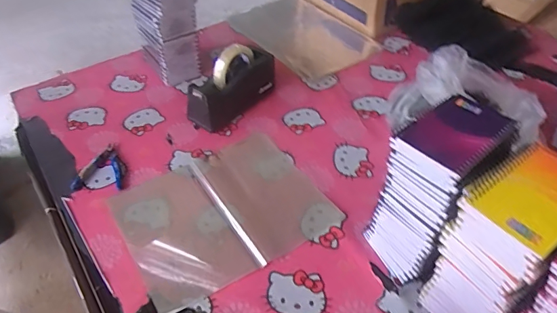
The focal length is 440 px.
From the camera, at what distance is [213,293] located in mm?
645

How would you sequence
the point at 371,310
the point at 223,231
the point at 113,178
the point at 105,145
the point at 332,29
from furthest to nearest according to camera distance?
the point at 332,29 > the point at 105,145 > the point at 113,178 > the point at 223,231 > the point at 371,310

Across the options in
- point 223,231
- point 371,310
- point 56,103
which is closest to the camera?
point 371,310

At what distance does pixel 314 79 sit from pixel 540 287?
0.662 m

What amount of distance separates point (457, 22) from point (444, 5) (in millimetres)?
54

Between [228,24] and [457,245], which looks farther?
[228,24]

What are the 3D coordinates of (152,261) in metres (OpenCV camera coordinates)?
(-0.191, 0.158, 0.671)

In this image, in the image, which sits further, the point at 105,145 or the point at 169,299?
the point at 105,145

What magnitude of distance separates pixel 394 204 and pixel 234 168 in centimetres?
32.4

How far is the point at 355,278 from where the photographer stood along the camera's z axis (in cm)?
66.9

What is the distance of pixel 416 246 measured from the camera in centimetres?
59.7

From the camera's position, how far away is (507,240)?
18.30 inches

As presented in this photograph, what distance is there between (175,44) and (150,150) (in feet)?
0.864

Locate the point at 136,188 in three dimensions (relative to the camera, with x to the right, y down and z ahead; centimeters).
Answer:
(-25.3, 5.7, 78.0)

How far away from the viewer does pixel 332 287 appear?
65.8 centimetres

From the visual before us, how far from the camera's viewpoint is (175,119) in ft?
3.008

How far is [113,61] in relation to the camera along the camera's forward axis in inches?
43.89

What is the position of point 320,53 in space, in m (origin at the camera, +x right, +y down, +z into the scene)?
(0.123, -0.307, 1.303)

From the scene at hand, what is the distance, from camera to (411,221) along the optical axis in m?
0.590

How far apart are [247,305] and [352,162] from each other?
0.340m

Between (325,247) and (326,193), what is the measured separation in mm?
110

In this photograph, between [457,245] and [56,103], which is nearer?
[457,245]

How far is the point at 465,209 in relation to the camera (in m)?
0.492
